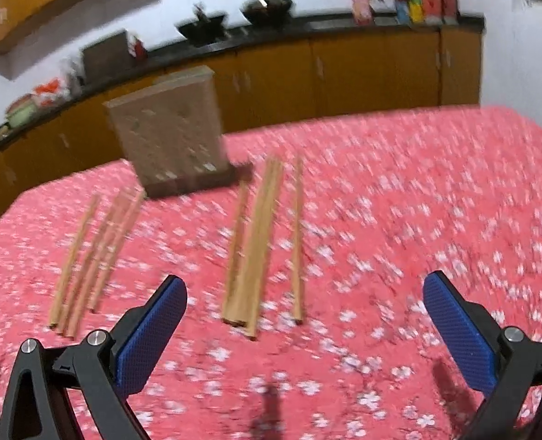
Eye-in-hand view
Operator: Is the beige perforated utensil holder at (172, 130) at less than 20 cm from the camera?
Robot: Nope
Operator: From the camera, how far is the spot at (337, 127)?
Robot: 45.8 cm
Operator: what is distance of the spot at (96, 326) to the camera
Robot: 21.6 cm
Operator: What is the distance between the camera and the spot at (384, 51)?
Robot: 126.7 cm
